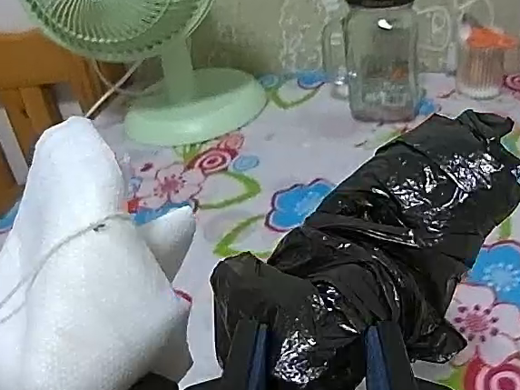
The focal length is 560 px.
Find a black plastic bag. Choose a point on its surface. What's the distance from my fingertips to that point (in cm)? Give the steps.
Where the fingertips would meet: at (319, 352), depth ≈ 12.9 cm
Black plastic bag: at (387, 245), depth ≈ 14.2 cm
Ahead = object depth - fingertip depth = 14.2 - 12.9 = 1.3 cm
Right of the fingertips ≈ 1.8 cm
Down from the fingertips ≈ -2.4 cm
Total distance = √(ahead² + right² + down²) = √(1.3² + 1.8² + (-2.4)²) = 3.3 cm
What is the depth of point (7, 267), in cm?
11.8
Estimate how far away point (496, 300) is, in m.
0.373
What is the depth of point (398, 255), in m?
0.142
